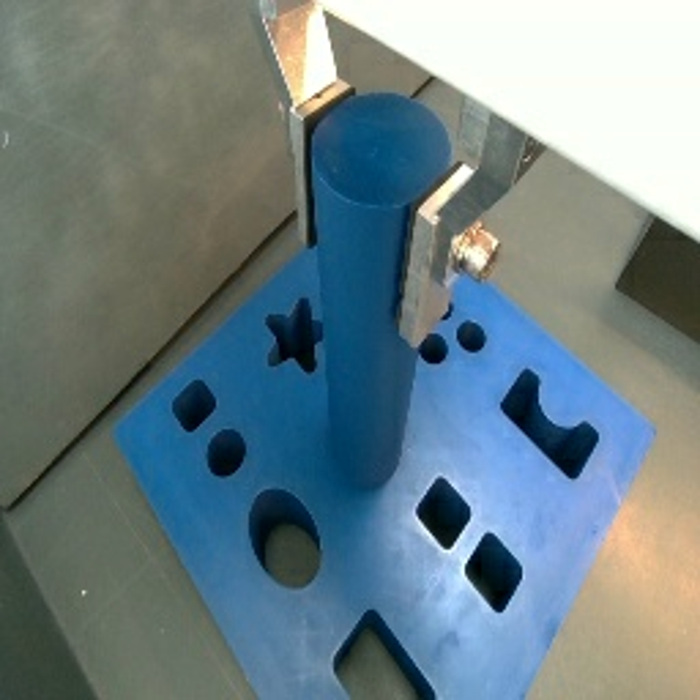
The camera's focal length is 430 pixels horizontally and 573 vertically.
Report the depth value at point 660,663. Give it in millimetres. ~237 millimetres
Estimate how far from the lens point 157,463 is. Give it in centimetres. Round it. ~24 centimetres
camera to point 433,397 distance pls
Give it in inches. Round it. ~10 inches
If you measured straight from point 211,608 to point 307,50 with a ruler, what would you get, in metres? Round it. ~0.19 metres
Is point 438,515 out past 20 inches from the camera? no
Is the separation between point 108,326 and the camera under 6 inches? no
